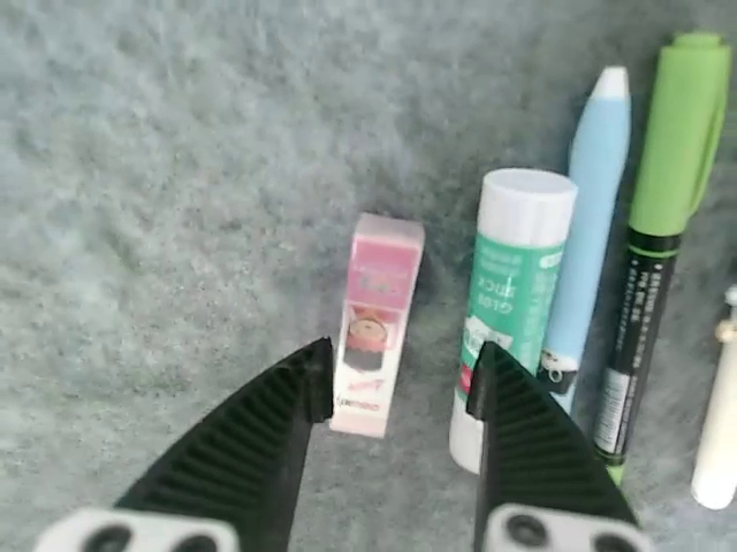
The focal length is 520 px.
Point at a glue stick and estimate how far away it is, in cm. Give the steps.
Position in the image: (507, 299)
Edges: (465, 316), (547, 327)
Size in the image = sqrt((547 - 465)^2 + (327 - 316)^2) = 83 px
Real size: about 2.1 cm
Depth = focal length * real size / size in the image = 520 * 2.1 / 83 = 13.2 cm
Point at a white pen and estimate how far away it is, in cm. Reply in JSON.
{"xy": [720, 437], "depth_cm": 15.1}
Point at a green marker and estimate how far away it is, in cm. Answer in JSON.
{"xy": [656, 196], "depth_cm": 11.6}
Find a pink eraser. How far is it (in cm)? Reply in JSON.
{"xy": [374, 322], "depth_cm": 12.8}
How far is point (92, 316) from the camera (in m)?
0.149
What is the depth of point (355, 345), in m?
0.132
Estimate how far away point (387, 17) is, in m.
0.112
